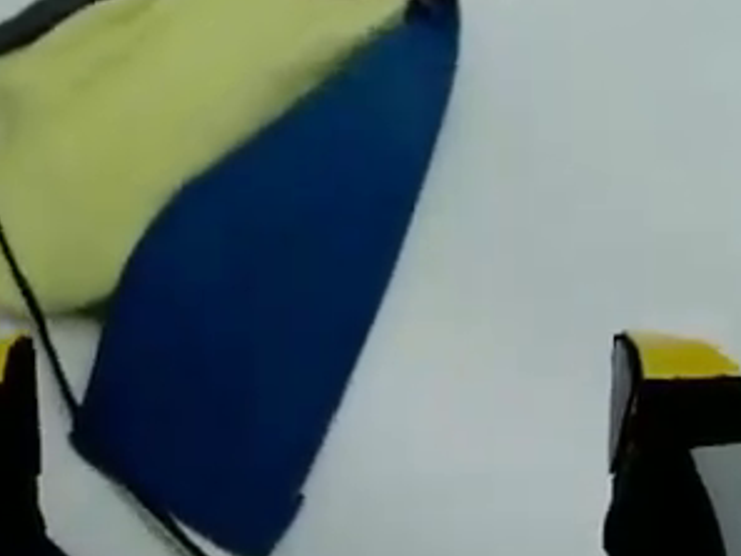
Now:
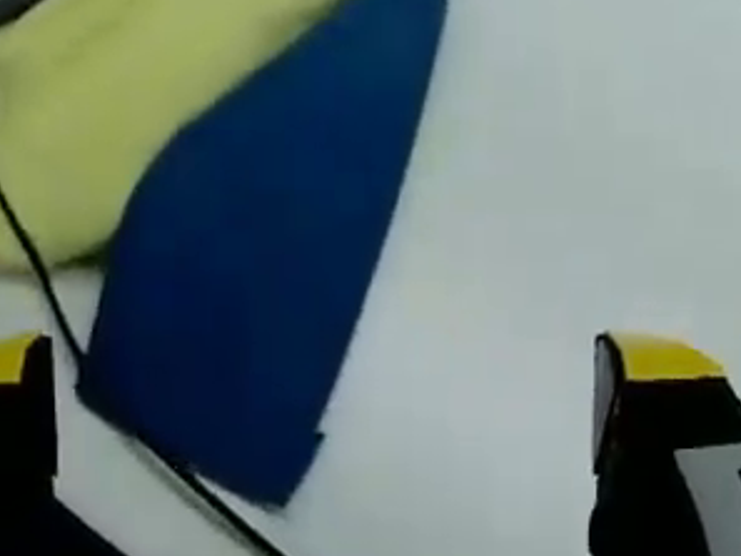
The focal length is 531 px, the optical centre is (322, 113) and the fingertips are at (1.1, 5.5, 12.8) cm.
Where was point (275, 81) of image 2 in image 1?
[283, 135]
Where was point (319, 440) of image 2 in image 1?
[301, 500]
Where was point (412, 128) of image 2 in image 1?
[417, 185]
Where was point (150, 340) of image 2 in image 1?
[144, 397]
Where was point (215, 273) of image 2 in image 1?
[211, 334]
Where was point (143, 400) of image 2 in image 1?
[135, 451]
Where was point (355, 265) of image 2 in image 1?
[350, 324]
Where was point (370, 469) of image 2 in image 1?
[350, 528]
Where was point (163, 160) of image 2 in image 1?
[165, 216]
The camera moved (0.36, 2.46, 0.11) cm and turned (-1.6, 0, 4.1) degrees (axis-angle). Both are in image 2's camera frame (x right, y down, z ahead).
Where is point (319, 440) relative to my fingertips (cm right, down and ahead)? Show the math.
Same point in image 1: (301, 500)
Lens distortion: too large to triangulate
Estimated depth ≈ 16.4 cm
Right of the camera ≈ -0.1 cm
Down from the camera ≈ 11.7 cm
From the fingertips = (right, down, depth) - fingertips = (-0.1, 11.7, 16.4) - (1.1, 5.5, 12.8) = (-1.2, 6.2, 3.6) cm
If I closed now, would that point be between the fingertips? no
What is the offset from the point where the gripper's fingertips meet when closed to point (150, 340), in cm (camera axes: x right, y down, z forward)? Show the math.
Same point in image 1: (144, 397)
Lens distortion: too large to triangulate
Estimated depth ≈ 17.8 cm
Right of the camera ≈ -6.4 cm
Down from the camera ≈ 8.5 cm
From the fingertips = (right, down, depth) - fingertips = (-6.4, 8.5, 17.8) - (1.1, 5.5, 12.8) = (-7.5, 3.0, 5.0) cm
If I closed now, would that point be between the fingertips? no
